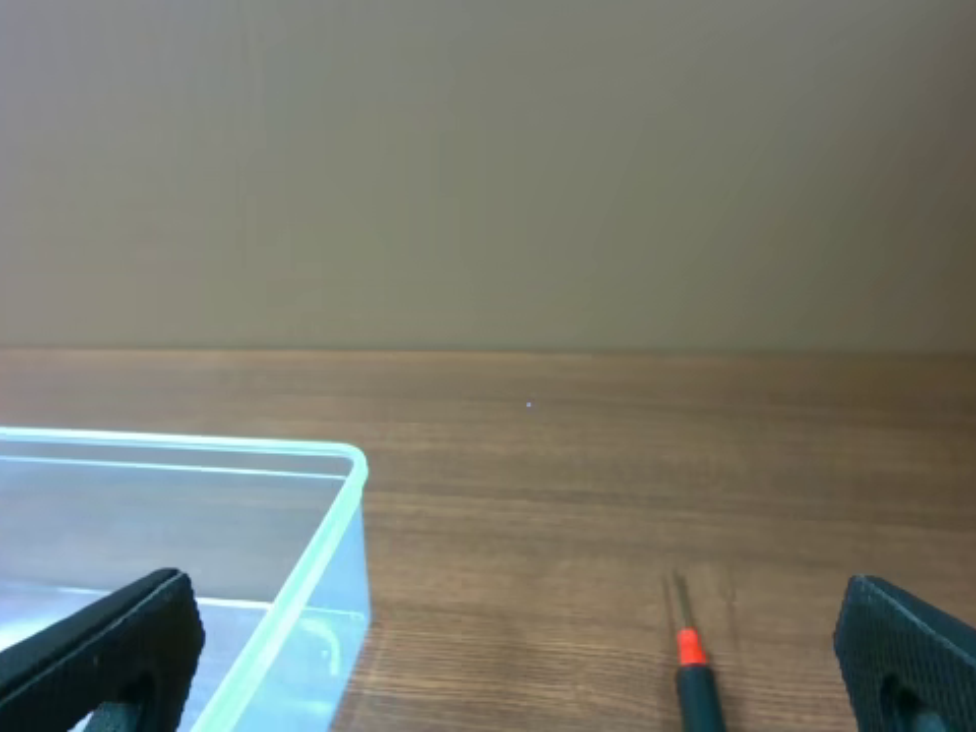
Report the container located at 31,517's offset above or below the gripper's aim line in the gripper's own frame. The gripper should go 6.2 inches down.
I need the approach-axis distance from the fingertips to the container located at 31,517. It's 8.8 inches.
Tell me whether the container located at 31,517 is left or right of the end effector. Going by the photo, left.
